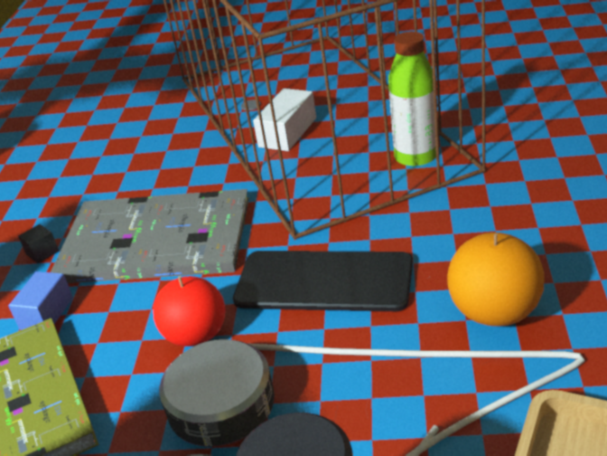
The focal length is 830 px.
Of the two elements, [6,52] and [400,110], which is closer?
[400,110]

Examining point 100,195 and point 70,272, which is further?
point 100,195

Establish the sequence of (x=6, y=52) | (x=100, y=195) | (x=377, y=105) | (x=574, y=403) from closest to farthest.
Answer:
1. (x=574, y=403)
2. (x=100, y=195)
3. (x=377, y=105)
4. (x=6, y=52)

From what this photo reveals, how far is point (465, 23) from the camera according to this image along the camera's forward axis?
46.21 inches

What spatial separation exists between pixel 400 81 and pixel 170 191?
0.280m

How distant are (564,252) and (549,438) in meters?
0.216

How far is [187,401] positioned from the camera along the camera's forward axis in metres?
0.616

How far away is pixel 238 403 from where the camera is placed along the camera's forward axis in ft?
1.992

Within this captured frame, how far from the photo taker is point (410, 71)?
2.735 ft

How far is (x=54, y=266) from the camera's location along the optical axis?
2.670 feet

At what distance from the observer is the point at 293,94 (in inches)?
38.78

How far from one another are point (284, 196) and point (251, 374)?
0.948 feet

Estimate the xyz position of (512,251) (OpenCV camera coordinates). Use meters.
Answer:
(0.166, 0.018, 0.649)

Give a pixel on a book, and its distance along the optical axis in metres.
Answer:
[154, 237], 0.830 metres

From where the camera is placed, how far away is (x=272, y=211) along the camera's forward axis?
2.824 feet

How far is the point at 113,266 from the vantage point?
801mm

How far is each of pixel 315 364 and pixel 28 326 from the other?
270 millimetres

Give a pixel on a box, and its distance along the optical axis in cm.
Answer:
(288, 118), 94.1 cm

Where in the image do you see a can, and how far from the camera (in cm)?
[217, 393], 61.9 cm

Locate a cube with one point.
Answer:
[38,243]

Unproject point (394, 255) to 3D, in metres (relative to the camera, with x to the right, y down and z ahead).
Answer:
(0.084, 0.025, 0.763)
